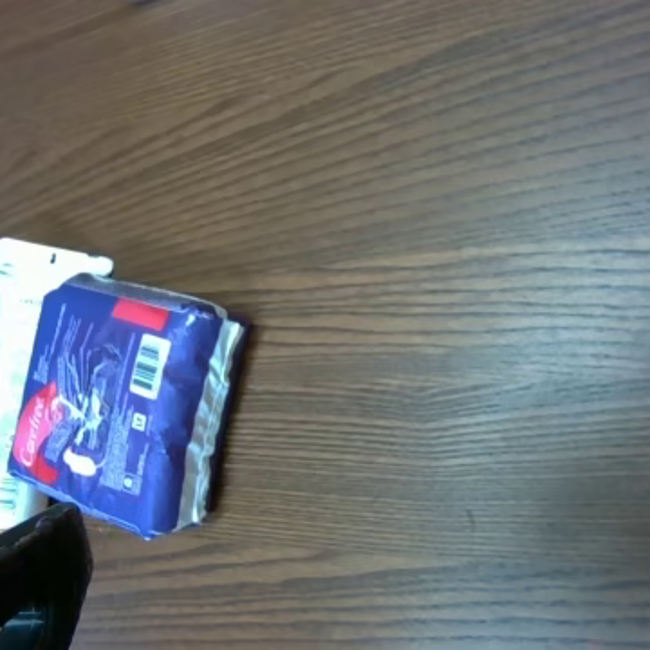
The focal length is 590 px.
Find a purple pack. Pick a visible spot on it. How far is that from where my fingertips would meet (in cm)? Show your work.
Where the fingertips would meet: at (367, 537), depth ~ 9.5 cm
Purple pack: at (139, 345), depth ~ 32.0 cm
Forward = object depth - fingertip depth = 32.0 - 9.5 = 22.5 cm
Right of the fingertips ~ -12.5 cm
Down from the fingertips ~ -2.2 cm
Total distance = sqrt(forward**2 + right**2 + down**2) = sqrt(22.5**2 + (-12.5)**2 + (-2.2)**2) = 25.8 cm
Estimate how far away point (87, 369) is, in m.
0.33
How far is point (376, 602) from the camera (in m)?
0.32
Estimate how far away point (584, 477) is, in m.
0.28
